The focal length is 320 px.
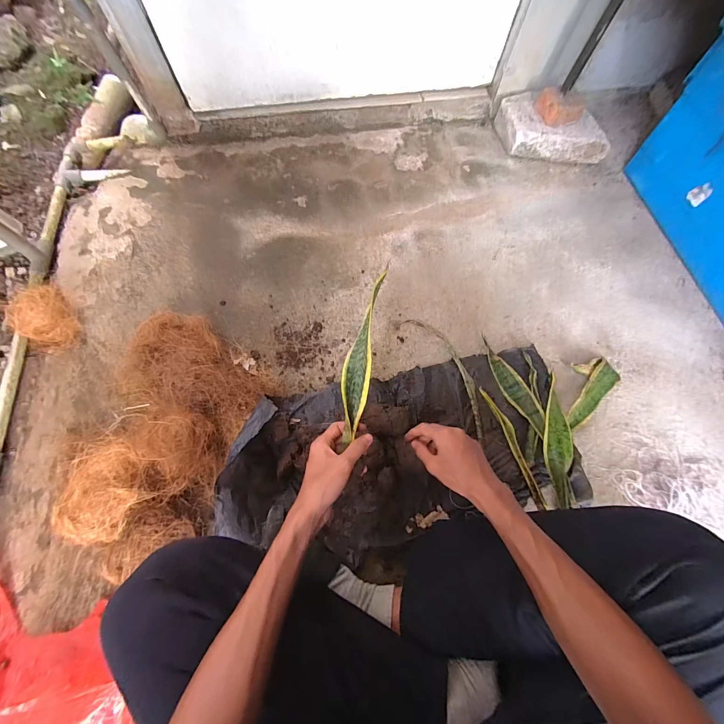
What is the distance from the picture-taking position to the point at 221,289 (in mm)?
704

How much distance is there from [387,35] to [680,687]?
4.095 ft

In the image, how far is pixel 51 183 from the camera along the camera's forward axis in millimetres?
824

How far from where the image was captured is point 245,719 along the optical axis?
0.27 meters

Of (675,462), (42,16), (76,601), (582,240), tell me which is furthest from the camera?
(42,16)

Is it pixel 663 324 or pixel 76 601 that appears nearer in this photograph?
pixel 76 601

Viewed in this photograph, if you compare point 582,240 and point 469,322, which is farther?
point 582,240

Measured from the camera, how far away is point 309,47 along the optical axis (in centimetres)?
76.7

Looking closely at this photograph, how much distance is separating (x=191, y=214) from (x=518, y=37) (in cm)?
91.9

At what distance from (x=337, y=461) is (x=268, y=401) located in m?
0.19

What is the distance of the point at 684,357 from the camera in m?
0.66

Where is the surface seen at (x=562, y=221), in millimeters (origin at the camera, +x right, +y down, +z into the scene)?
(506, -354, 798)

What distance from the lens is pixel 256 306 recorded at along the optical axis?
0.69 metres

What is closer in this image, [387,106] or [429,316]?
[429,316]

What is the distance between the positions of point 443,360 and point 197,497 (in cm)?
52.1

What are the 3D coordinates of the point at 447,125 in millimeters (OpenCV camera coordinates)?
(246, -678, 906)

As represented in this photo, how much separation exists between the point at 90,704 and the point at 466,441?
0.62 meters

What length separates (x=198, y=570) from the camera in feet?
1.10

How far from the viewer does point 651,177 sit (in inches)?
30.93

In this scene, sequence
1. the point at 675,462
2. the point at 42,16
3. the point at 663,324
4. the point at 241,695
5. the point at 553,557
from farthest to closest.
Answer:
the point at 42,16 > the point at 663,324 > the point at 675,462 > the point at 553,557 > the point at 241,695

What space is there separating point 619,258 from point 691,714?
813 mm

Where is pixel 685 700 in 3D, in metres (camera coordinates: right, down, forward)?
(0.259, 0.271, 0.253)

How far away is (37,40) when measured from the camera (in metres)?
1.02
